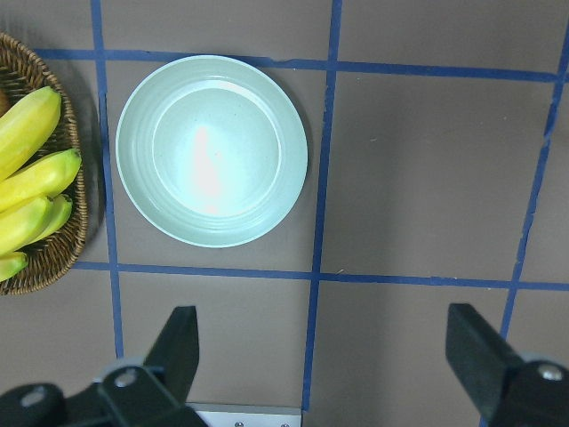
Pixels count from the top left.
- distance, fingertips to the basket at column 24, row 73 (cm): 42.0
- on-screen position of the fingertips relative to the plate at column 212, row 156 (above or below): below
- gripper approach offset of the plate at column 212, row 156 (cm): 30.0
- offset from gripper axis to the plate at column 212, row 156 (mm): left by 104 / up by 38
